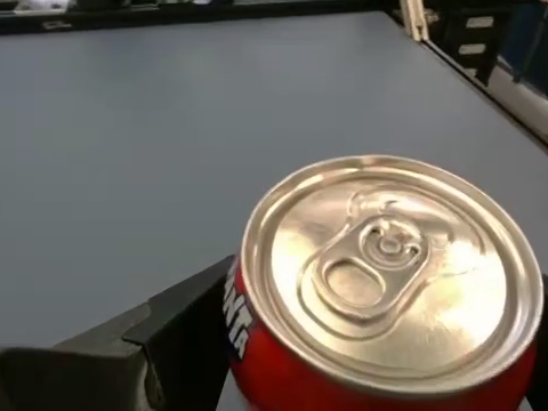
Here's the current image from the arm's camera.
From the end effector fingertips to the can it is 4.3 centimetres.
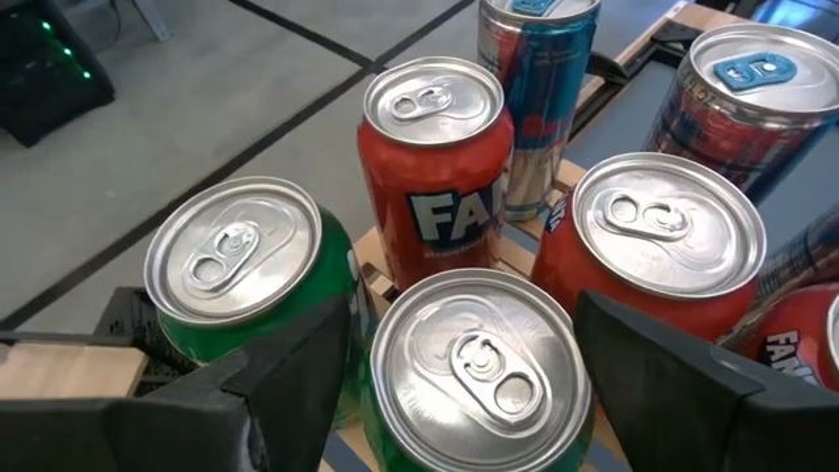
From the end effector fingertips to the blue can at (534,32) it is 12.7 centimetres.
